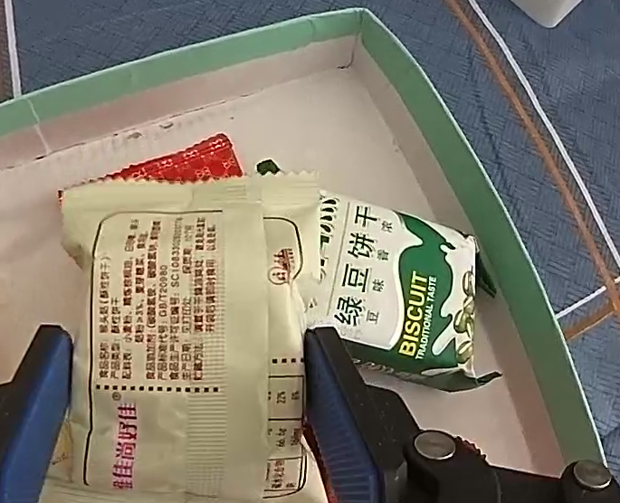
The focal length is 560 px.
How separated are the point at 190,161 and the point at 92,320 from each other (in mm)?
83

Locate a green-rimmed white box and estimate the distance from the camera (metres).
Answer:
(170, 71), 0.172 metres

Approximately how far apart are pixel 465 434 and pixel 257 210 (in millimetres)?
99

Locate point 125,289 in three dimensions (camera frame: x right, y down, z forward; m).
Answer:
(-0.038, 0.008, 0.111)

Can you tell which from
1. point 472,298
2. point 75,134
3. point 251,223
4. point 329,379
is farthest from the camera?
point 75,134

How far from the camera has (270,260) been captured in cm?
12.1

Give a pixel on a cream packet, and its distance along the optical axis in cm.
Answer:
(188, 325), 11.0 cm

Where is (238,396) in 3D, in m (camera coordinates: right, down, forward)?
(-0.014, 0.029, 0.109)

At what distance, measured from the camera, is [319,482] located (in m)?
0.115

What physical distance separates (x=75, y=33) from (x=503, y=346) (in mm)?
198

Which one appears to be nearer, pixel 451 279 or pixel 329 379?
pixel 329 379

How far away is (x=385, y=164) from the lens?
193 millimetres

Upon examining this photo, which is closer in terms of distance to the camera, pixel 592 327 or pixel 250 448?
pixel 250 448

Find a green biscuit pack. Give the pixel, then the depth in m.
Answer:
(405,298), 0.142 m

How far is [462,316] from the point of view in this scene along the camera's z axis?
0.145 meters

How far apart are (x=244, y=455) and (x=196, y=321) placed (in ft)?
0.098

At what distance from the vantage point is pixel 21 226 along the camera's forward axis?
0.169m

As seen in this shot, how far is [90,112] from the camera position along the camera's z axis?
17.1 cm

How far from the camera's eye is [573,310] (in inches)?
7.21

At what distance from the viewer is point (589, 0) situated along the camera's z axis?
0.243 m
